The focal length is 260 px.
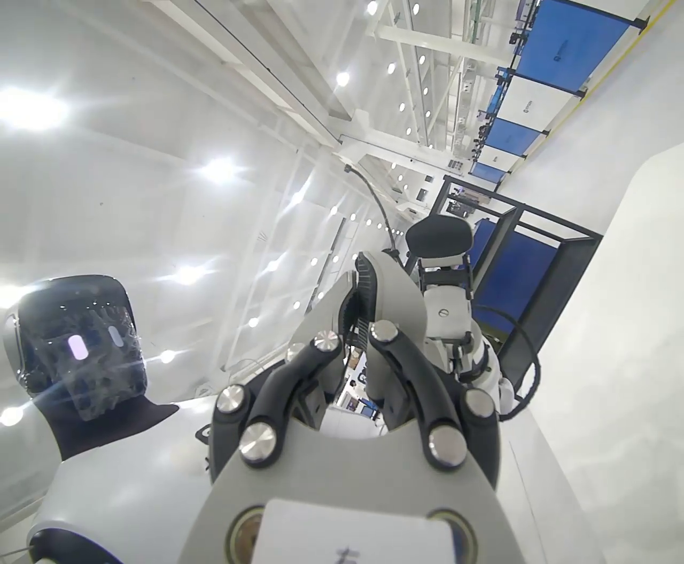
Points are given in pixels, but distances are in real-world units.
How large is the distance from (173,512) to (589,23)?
4.313 metres

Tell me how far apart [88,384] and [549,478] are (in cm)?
70.8

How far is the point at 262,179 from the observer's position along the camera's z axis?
4.273 metres

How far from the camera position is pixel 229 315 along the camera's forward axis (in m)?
4.662

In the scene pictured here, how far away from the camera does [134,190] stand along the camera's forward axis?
2942 mm

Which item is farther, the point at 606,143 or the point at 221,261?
the point at 221,261

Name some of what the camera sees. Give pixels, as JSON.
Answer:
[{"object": "zip tie", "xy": [374, 197]}]

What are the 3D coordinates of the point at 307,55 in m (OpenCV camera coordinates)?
(-0.548, -3.083, 3.512)

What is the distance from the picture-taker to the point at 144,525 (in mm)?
226

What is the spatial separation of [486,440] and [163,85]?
4057mm

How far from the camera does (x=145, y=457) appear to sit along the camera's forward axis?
280mm

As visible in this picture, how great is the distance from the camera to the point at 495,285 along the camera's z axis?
1.552 m

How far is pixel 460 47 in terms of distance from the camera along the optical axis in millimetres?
3592

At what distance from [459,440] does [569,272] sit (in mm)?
1531

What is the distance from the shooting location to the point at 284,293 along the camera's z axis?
5.793m

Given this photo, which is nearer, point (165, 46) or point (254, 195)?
point (165, 46)

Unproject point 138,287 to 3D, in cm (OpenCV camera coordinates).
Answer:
(-286.8, 24.3, 336.5)

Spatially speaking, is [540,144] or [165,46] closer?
[165,46]
